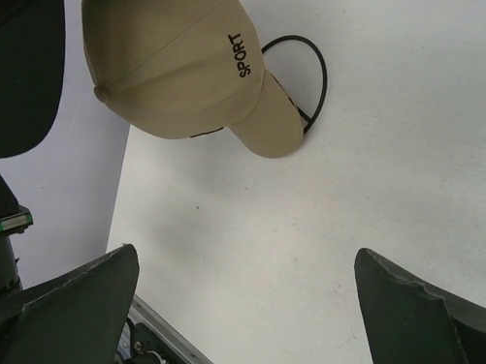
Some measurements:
Question: Would the gripper fingertips be able to reach the black cap near [7, 20] by moving at most 10cm in a straight line?
A) Yes
B) No
Answer: B)

Question: Judging by the photo, is the tan hat near [174, 48] more to the left or more to the right than the black cap near [7, 20]?
A) left
B) right
Answer: B)

Question: Say the robot moves its gripper 9cm forward in the direction it's pointing. Would the fingertips end up past where they'd be level with the tan hat near [174, 48]?
A) Yes
B) No
Answer: B)

